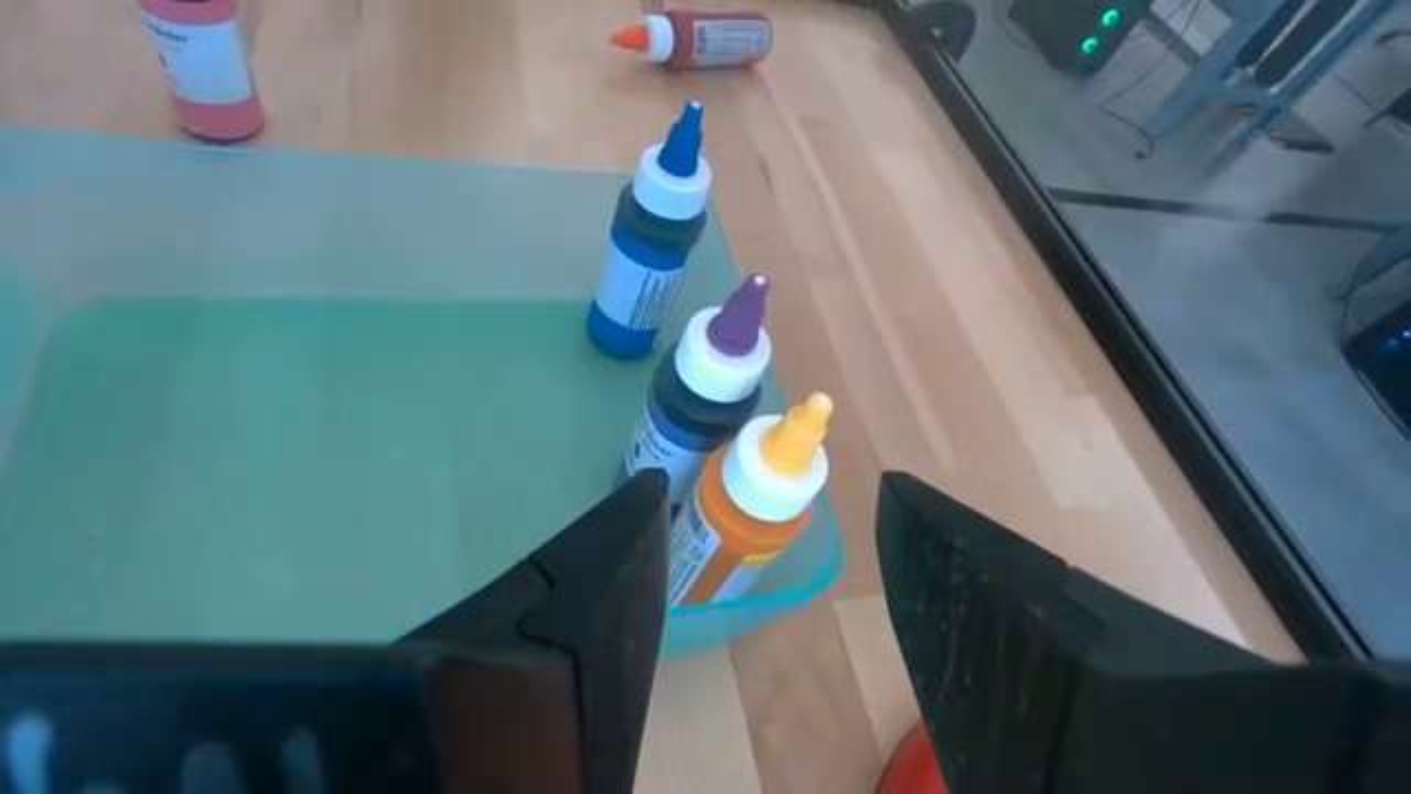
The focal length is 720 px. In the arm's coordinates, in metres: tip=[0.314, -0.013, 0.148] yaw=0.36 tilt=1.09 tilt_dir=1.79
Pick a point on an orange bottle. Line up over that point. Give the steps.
Orange bottle: pixel (746, 510)
Where the gripper would land: (601, 774)
Error right in the image ≈ 0.022 m
Error up in the image ≈ 0.050 m
Image right, in the arm's axes = (cos(yaw), sin(yaw)) = (cos(0.36), sin(0.36)) = (0.936, 0.352)
Image up, in the arm's axes = (-sin(yaw), cos(yaw)) = (-0.352, 0.936)
Move = error right * image right + error up * image up = 0.022 * (0.936, 0.352) + 0.050 * (-0.352, 0.936) = (0.003, 0.055) m
New position = tip + move = (0.314, -0.013) + (0.003, 0.055) = (0.317, 0.042) m
Distance to move = sqrt(0.003^2 + 0.055^2) = 0.055 m
Lined up before the move (within 0.02 m)? 0.055 >= 0.02, so no
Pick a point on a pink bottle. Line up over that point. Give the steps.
Pink bottle: pixel (203, 87)
Where the gripper would land: (601, 774)
Error right in the image ≈ -0.208 m
Error up in the image ≈ 0.247 m
Image right, in the arm's axes = (cos(yaw), sin(yaw)) = (cos(0.36), sin(0.36)) = (0.936, 0.352)
Image up, in the arm's axes = (-sin(yaw), cos(yaw)) = (-0.352, 0.936)
Move = error right * image right + error up * image up = -0.208 * (0.936, 0.352) + 0.247 * (-0.352, 0.936) = (-0.282, 0.158) m
New position = tip + move = (0.314, -0.013) + (-0.282, 0.158) = (0.032, 0.145) m
Distance to move = sqrt((-0.282)^2 + 0.158^2) = 0.323 m
Lined up before the move (within 0.02 m)? 0.323 >= 0.02, so no
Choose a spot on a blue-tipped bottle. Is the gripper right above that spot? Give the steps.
Blue-tipped bottle: pixel (658, 221)
Where the gripper would land: (601, 774)
Error right in the image ≈ -0.010 m, ignoring height (the point only appears right of the landing spot because of the viewpoint)
Error up in the image ≈ 0.167 m
Image right, in the arm's axes = (cos(yaw), sin(yaw)) = (cos(0.36), sin(0.36)) = (0.936, 0.352)
Image up, in the arm's axes = (-sin(yaw), cos(yaw)) = (-0.352, 0.936)
Move = error right * image right + error up * image up = -0.010 * (0.936, 0.352) + 0.167 * (-0.352, 0.936) = (-0.068, 0.153) m
New position = tip + move = (0.314, -0.013) + (-0.068, 0.153) = (0.246, 0.140) m
Distance to move = sqrt((-0.068)^2 + 0.153^2) = 0.167 m
Lined up (within 0.02 m)? 0.167 >= 0.02, so no
